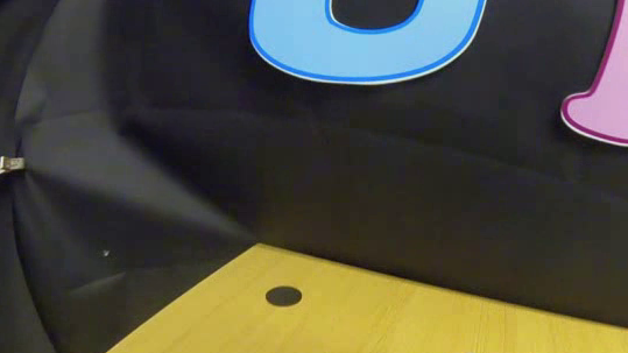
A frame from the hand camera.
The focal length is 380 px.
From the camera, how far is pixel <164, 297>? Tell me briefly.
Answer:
The range from the camera to pixel <164, 297> is 63.8 centimeters.
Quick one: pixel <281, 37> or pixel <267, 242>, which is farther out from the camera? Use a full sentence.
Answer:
Measured from the camera, the farther of pixel <267, 242> and pixel <281, 37> is pixel <267, 242>.
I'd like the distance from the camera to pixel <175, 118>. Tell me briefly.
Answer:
Measured from the camera, pixel <175, 118> is 55.6 centimeters away.
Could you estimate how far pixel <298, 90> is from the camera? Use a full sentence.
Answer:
The distance between the camera and pixel <298, 90> comes out to 47.2 centimeters.
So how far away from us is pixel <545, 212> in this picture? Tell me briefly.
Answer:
Pixel <545, 212> sits 39.4 centimeters from the camera.
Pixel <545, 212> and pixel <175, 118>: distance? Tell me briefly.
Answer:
Pixel <545, 212> and pixel <175, 118> are 54.9 centimeters apart.
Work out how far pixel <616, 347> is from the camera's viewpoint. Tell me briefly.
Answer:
The z-distance from the camera to pixel <616, 347> is 34.2 centimeters.
